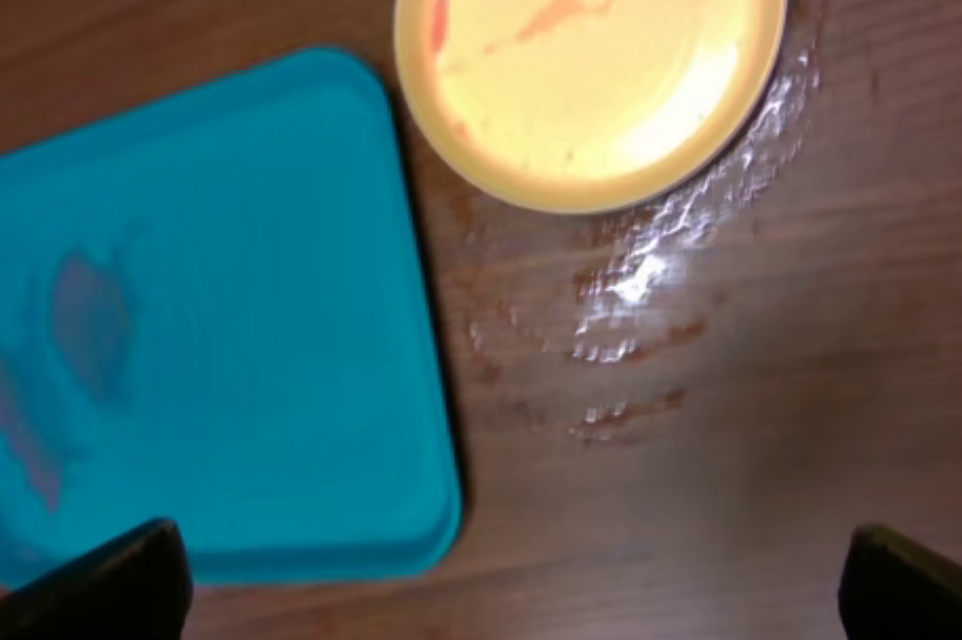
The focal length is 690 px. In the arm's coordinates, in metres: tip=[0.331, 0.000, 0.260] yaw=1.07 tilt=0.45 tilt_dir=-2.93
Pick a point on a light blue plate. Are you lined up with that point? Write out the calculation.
Light blue plate: at (169, 278)
Where the gripper would land: (673, 332)
Offset right in the picture: about -0.322 m
Offset up in the picture: about 0.020 m
Picture right, in the arm's axes = (cos(yaw), sin(yaw)) = (cos(1.07), sin(1.07)) = (0.480, 0.877)
Picture up, in the arm's axes = (-sin(yaw), cos(yaw)) = (-0.877, 0.480)
Move = offset right * picture right + offset up * picture up = -0.322 * (0.480, 0.877) + 0.020 * (-0.877, 0.480) = (-0.172, -0.273) m
Target = tip + move = (0.331, 0.000) + (-0.172, -0.273) = (0.159, -0.273) m
Distance to move = sqrt((-0.172)^2 + (-0.273)^2) = 0.323 m
Lined up (within 0.02 m)? 0.323 >= 0.02, so no
